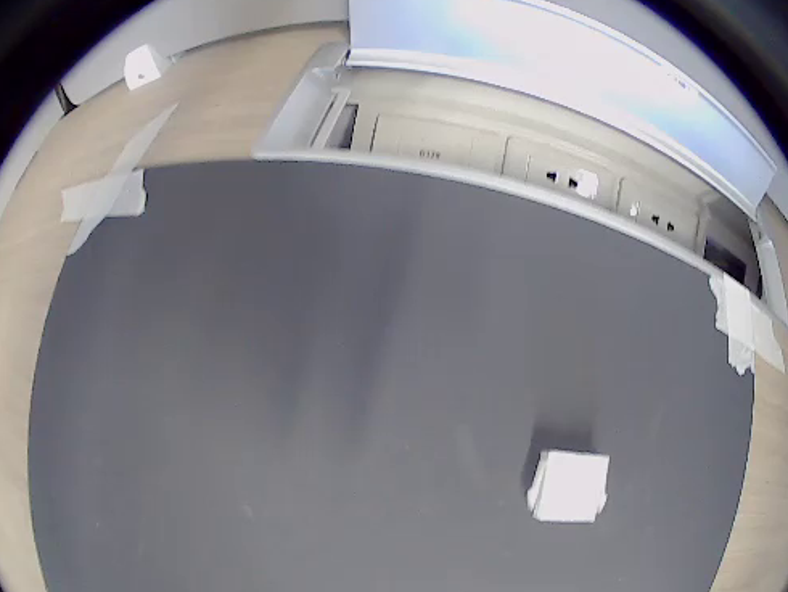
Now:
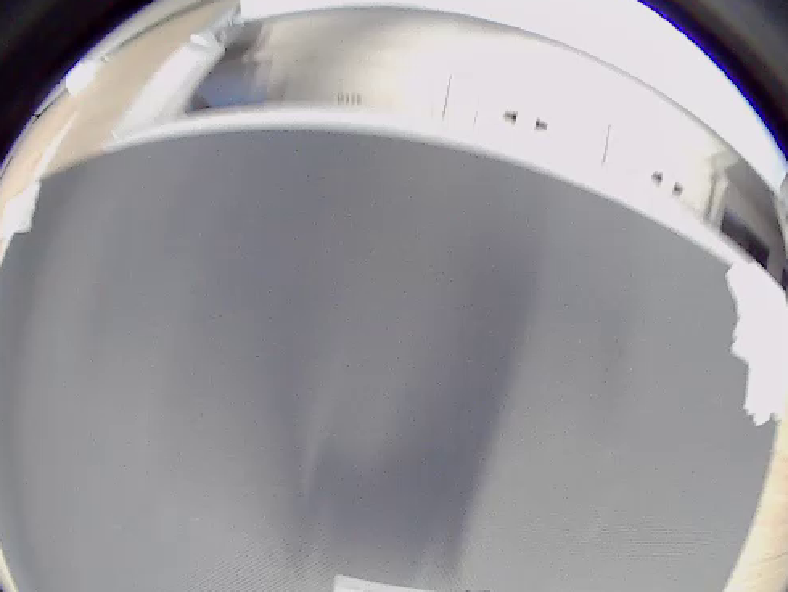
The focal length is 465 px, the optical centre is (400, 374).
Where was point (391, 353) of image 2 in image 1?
[543, 328]
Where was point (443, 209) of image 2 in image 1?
[558, 248]
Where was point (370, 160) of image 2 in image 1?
[514, 213]
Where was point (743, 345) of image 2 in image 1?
[723, 323]
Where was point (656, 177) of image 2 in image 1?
[655, 218]
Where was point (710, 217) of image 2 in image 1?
[695, 247]
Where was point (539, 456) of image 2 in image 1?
[621, 385]
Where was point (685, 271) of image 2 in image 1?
[683, 281]
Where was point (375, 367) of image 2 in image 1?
[535, 336]
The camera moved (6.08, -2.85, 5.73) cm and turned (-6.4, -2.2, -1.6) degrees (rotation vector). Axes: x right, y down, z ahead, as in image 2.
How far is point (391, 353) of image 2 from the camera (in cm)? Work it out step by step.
Same point in image 1: (543, 328)
Lens distortion: too large to triangulate
Depth by eye ≈ 9.8 cm
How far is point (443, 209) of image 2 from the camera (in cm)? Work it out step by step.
Same point in image 1: (558, 248)
Lens distortion: too large to triangulate
Depth by eye ≈ 9.8 cm
